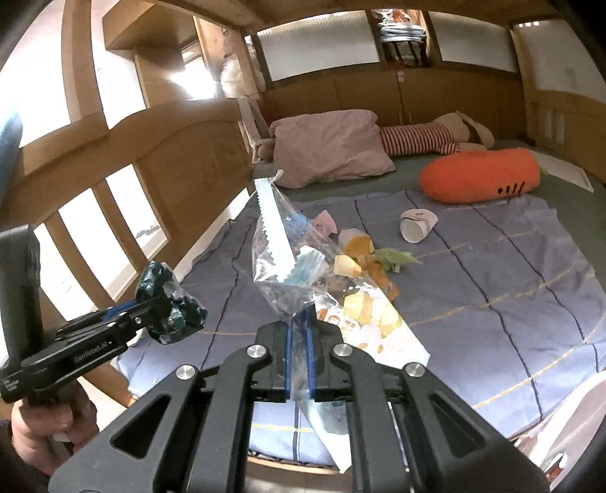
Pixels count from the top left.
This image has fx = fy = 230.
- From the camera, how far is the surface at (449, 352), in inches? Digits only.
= 9.8
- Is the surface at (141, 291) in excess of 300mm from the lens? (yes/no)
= no
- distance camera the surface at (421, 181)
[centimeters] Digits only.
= 57.5
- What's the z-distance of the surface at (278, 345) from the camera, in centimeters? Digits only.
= 8.6
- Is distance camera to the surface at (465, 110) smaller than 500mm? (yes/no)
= no
